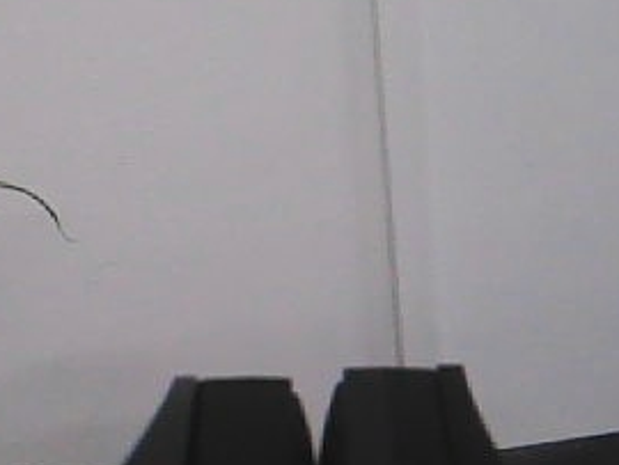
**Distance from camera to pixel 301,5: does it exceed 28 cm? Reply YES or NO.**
YES

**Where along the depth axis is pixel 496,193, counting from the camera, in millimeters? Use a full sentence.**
The z-distance from the camera to pixel 496,193 is 736 mm.

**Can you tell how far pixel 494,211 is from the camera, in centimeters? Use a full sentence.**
The z-distance from the camera to pixel 494,211 is 74 cm.

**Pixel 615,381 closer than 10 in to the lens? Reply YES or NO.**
NO

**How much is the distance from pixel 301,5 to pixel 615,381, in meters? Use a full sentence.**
Pixel 615,381 lies at a distance from pixel 301,5 of about 0.35 m.

